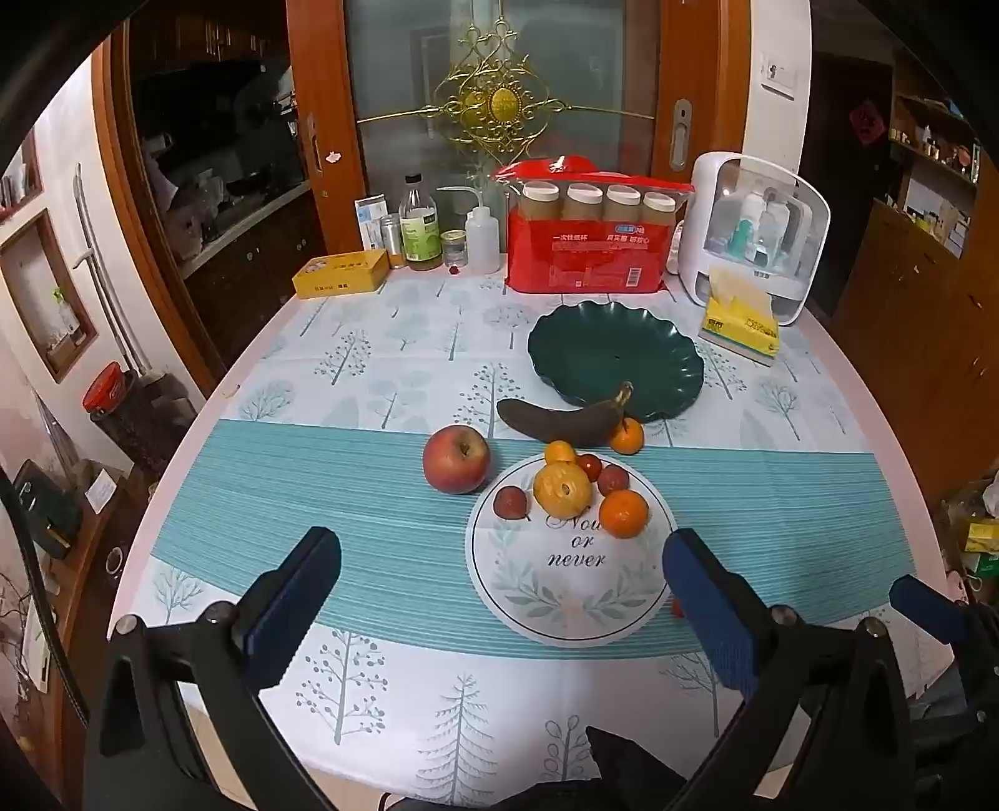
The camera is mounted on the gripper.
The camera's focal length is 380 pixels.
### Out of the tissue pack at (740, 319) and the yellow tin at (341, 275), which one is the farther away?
My answer is the yellow tin.

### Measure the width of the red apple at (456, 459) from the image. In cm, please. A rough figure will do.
Probably around 7 cm.

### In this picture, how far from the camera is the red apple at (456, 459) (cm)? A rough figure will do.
Maybe 35 cm.

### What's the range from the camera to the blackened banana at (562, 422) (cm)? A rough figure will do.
About 39 cm from the camera.

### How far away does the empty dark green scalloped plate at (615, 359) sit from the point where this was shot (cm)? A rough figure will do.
Its depth is about 51 cm.

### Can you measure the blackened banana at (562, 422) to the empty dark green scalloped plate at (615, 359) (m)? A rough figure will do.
I'd say 0.18 m.

